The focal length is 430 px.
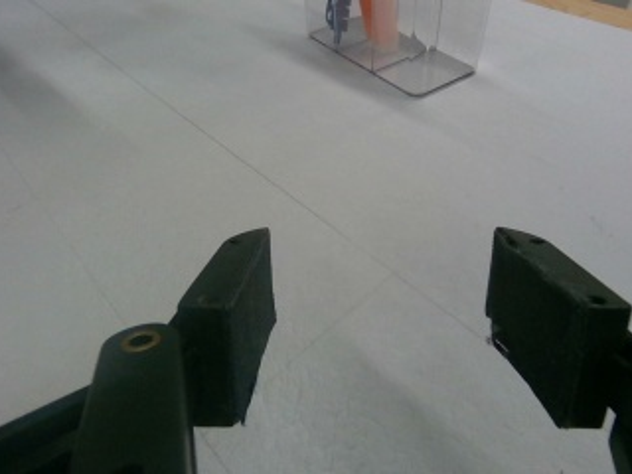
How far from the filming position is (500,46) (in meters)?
0.303

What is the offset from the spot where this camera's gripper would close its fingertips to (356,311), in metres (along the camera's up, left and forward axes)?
(-0.021, 0.000, 0.056)

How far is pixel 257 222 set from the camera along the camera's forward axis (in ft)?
0.670

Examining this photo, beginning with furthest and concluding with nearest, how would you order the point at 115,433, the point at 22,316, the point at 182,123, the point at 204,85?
the point at 204,85 > the point at 182,123 > the point at 22,316 > the point at 115,433

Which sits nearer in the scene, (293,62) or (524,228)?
(524,228)

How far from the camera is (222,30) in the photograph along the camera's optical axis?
1.161ft

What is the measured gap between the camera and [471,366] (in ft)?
0.486

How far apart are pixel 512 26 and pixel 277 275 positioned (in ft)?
0.936

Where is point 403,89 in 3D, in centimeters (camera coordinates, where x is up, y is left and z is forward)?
(9.3, -5.6, 26.7)

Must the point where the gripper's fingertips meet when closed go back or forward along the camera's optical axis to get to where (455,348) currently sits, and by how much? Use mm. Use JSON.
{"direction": "forward", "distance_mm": 42}

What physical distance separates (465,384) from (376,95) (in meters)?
0.189

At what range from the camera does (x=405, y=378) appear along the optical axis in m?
0.147

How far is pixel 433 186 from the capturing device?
210 millimetres

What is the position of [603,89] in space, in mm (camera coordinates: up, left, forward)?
(93, -182, 259)

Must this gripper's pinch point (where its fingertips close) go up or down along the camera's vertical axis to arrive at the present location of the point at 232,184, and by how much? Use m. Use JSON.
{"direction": "up", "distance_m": 0.035}

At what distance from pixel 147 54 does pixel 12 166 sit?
137 mm

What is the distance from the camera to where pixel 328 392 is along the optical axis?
14.7cm

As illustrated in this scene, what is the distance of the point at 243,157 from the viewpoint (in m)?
0.238

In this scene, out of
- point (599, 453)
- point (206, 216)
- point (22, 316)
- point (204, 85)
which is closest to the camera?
point (599, 453)

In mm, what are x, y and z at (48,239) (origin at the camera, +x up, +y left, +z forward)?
(-1, 125, 207)

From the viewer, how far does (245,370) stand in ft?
0.261

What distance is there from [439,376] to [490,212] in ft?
0.285

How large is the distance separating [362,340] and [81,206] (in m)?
0.157

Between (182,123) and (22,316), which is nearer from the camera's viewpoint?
(22,316)

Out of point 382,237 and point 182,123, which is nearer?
point 382,237

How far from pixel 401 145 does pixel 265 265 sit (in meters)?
0.162

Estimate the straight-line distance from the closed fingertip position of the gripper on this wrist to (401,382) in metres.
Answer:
0.057
